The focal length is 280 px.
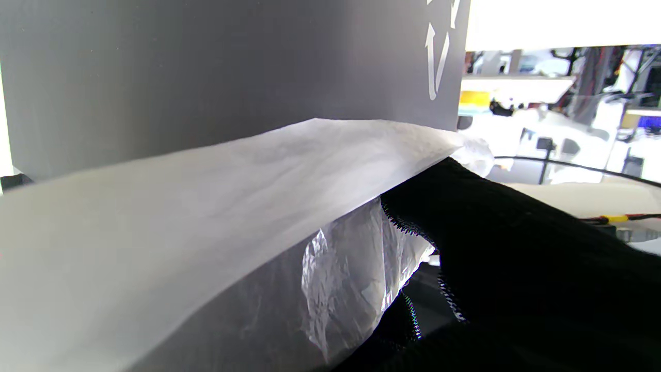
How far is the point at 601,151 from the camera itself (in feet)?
4.912

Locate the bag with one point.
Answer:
(217, 207)
